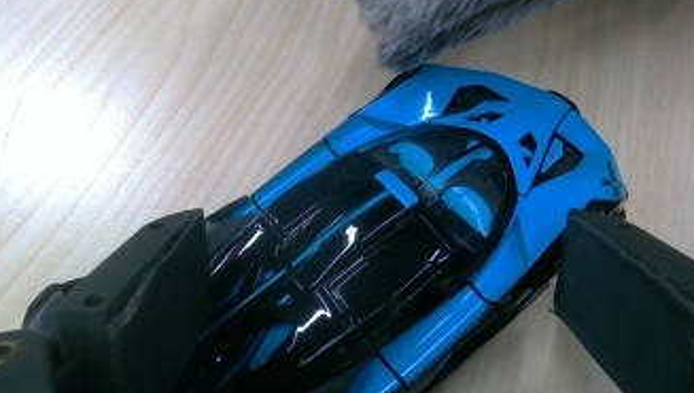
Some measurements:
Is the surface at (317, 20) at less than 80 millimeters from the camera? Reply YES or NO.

NO

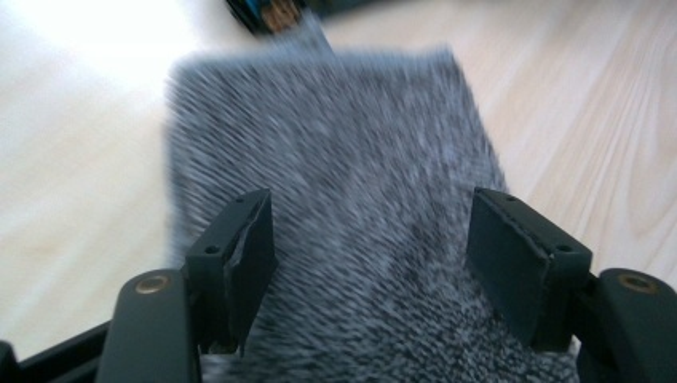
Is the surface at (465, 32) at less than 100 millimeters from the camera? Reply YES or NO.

NO

